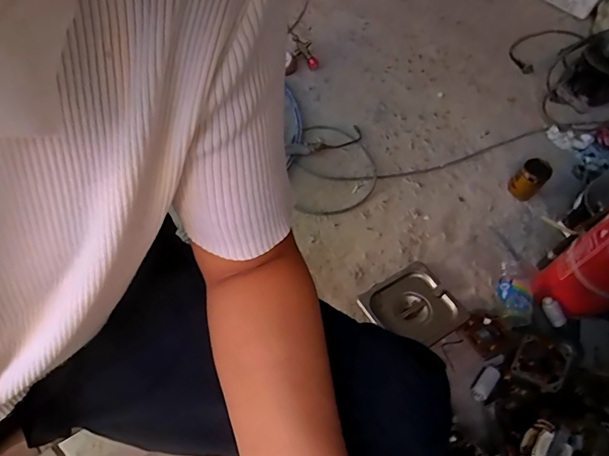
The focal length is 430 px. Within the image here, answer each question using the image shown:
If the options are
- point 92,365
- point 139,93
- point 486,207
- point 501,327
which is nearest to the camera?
point 139,93

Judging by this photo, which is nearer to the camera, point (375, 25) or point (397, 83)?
point (397, 83)

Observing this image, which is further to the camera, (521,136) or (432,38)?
(432,38)

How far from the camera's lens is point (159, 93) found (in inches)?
7.63

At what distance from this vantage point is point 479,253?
0.965 m

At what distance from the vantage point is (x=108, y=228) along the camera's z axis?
8.82 inches

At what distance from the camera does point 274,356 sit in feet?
0.911

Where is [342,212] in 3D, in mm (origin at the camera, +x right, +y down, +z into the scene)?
(86, -36, 984)

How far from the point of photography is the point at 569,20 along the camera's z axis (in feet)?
4.308

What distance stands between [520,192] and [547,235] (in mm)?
117

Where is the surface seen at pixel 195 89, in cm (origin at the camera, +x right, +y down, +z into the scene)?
(-5.0, -6.4, 19.7)

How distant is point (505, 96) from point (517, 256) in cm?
49.7

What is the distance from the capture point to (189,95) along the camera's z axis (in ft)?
0.650

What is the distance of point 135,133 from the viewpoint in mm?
198

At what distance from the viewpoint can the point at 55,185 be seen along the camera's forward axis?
0.199 m

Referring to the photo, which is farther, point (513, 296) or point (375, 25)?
point (375, 25)

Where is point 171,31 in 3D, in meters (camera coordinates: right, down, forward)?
(-0.056, -0.083, 0.181)

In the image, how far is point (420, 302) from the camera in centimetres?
86.7

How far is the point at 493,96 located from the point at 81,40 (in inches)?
49.15

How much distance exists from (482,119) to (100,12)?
1.171 m

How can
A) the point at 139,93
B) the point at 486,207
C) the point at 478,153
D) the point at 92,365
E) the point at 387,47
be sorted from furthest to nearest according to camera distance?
1. the point at 387,47
2. the point at 478,153
3. the point at 486,207
4. the point at 92,365
5. the point at 139,93

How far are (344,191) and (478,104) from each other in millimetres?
498

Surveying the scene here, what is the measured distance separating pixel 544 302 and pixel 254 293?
735mm
